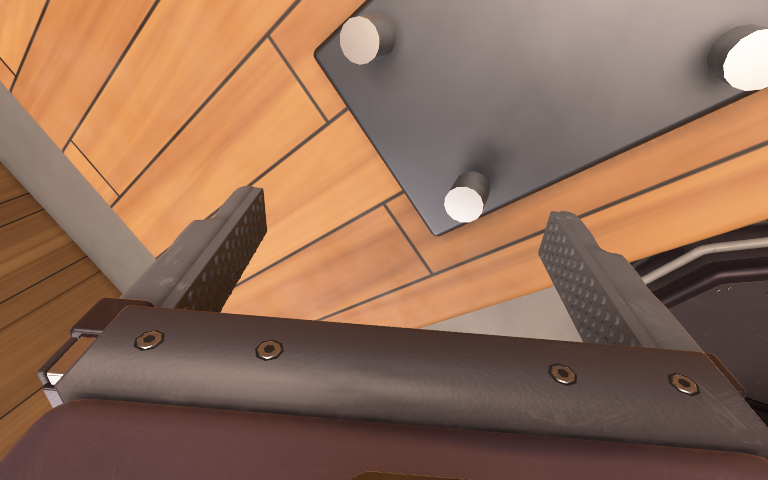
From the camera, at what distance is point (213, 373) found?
0.215 feet

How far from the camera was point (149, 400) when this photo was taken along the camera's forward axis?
0.205 ft

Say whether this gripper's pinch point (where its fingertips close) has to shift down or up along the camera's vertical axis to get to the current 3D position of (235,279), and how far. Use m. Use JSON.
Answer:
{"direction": "down", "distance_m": 0.020}

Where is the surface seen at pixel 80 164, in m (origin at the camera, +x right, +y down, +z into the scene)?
(-0.267, -0.066, 0.361)

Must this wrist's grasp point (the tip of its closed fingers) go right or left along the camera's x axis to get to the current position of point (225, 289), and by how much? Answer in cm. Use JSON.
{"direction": "left", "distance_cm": 5.8}

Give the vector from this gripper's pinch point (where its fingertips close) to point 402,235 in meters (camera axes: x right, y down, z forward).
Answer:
(0.004, 0.004, 0.109)

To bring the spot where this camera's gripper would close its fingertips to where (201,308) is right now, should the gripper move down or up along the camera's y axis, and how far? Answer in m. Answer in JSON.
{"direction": "down", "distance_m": 0.026}

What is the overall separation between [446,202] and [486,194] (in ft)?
0.070

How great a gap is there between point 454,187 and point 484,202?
0.055ft

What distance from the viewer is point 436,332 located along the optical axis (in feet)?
0.253

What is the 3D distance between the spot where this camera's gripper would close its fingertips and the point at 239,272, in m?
0.065

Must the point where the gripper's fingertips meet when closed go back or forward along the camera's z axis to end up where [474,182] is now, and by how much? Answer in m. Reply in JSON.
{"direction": "forward", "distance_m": 0.046}

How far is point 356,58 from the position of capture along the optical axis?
0.631 feet

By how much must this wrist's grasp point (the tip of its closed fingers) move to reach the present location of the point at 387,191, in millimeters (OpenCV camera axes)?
(-6, -23, 97)

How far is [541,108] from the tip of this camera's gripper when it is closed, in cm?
9.3

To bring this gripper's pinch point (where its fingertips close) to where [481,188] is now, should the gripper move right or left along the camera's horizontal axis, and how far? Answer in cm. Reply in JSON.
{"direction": "right", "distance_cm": 4.1}

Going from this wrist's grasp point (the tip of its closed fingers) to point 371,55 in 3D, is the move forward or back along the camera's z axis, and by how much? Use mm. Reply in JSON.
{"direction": "forward", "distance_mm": 26}

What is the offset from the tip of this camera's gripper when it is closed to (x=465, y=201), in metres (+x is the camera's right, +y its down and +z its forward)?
(0.033, -0.012, 0.044)

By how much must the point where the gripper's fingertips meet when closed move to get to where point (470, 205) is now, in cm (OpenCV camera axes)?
(3.5, -1.0, 4.4)

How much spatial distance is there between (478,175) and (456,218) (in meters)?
0.027
